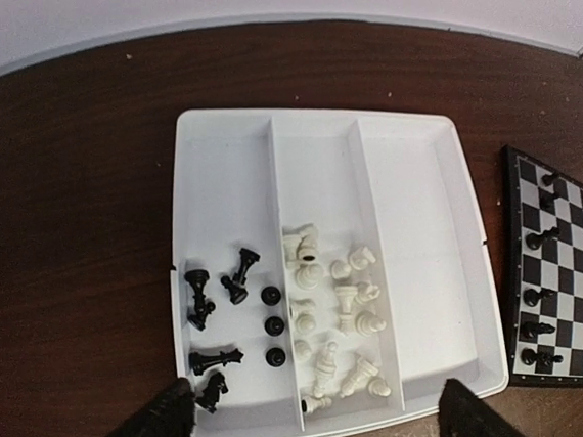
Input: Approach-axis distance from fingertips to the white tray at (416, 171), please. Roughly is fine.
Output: 0.27 metres ahead.
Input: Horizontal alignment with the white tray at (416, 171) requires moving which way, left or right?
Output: For the white tray at (416, 171), it's right.
